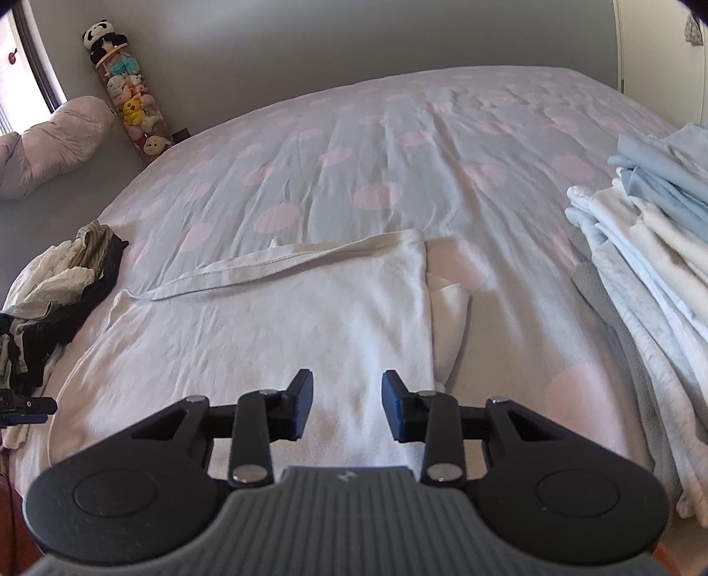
1. From the camera, how far is point x=426, y=305?
I'd estimate 29 cm.
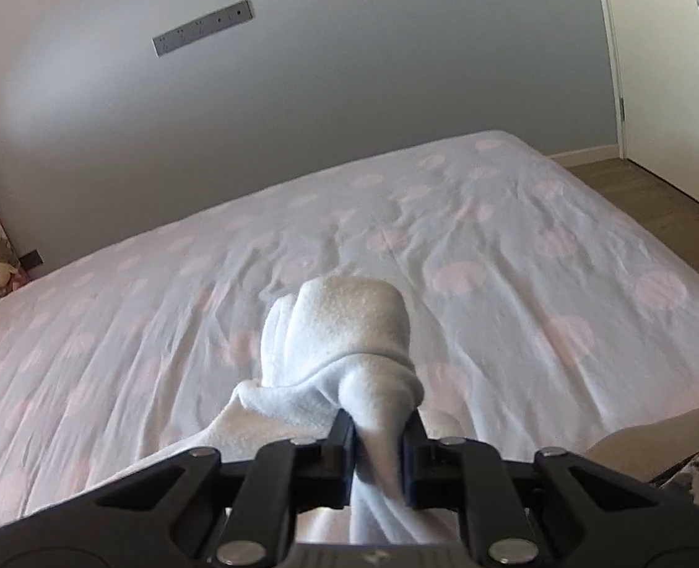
2. From the camera, how far is point x=555, y=422?
I'd estimate 37 cm.
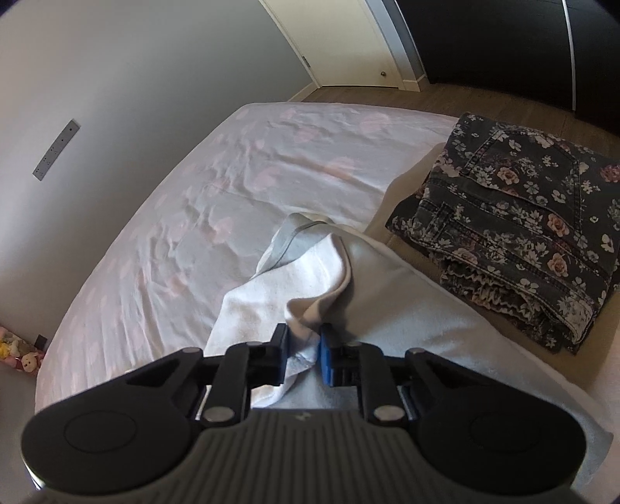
3. From the camera, how far is point x=372, y=155?
I'd estimate 50 cm.
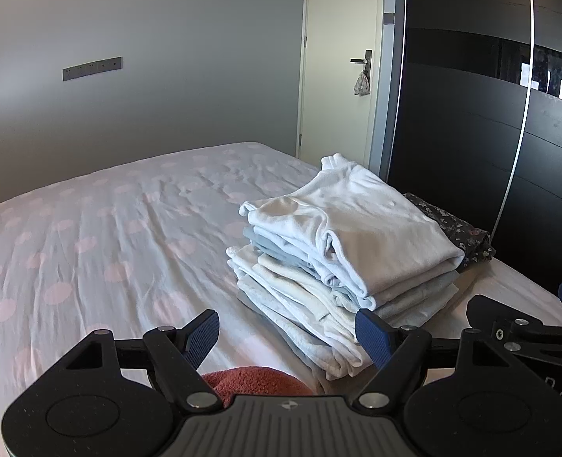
4. From the camera, how far is point x=425, y=189?
I'd estimate 169 cm.
